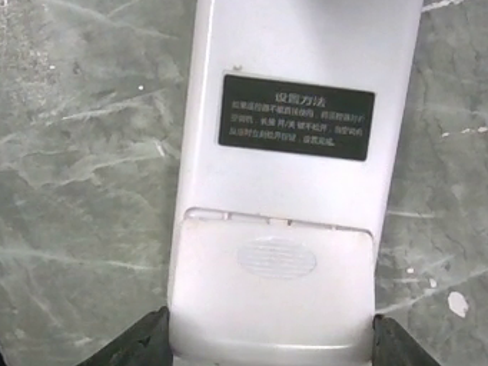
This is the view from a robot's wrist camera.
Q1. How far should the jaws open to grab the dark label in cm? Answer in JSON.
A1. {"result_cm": 1.6}

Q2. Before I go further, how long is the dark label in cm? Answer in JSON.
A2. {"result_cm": 3.6}

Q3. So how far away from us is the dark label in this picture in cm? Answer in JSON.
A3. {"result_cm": 15.1}

